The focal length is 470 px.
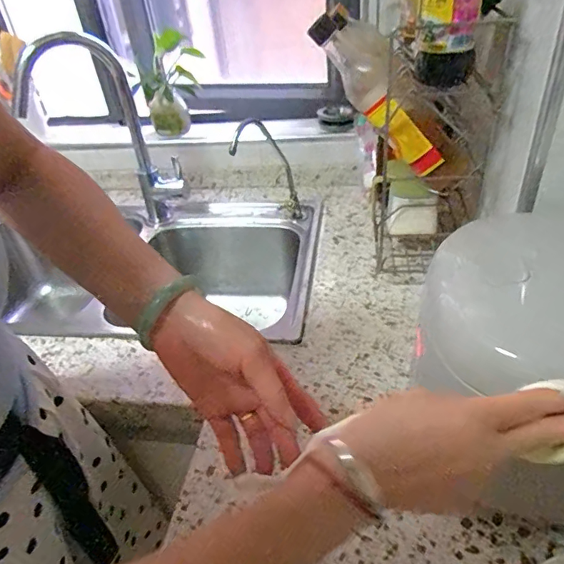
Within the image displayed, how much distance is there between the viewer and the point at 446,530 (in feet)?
1.416

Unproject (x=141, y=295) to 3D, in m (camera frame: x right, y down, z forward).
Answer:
(-0.107, 0.011, 0.356)

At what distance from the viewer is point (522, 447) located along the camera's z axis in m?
0.304

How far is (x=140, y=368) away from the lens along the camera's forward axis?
62.3cm

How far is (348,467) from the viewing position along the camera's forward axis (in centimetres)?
28.8

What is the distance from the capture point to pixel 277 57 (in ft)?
3.744

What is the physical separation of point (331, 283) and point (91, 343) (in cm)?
36.3

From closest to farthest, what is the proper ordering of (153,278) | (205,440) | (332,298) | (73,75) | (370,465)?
(370,465) < (153,278) < (205,440) < (332,298) < (73,75)

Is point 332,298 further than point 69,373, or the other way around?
point 332,298

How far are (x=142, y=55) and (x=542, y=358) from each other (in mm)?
1015

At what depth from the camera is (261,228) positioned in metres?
0.913

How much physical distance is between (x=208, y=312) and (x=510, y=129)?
17.74 inches

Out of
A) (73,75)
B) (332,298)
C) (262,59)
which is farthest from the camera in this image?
(73,75)

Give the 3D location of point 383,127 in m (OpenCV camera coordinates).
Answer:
(0.127, -0.194, 0.589)

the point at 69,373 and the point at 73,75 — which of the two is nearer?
the point at 69,373

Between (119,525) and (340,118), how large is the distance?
31.20 inches

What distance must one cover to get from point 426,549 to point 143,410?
1.158 ft

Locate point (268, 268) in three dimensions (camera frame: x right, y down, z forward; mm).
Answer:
(-26, -26, 895)

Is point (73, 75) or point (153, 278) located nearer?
point (153, 278)

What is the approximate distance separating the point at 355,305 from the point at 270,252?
270 millimetres

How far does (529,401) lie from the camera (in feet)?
0.992

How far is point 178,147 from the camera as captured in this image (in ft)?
3.320

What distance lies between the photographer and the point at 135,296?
1.171ft
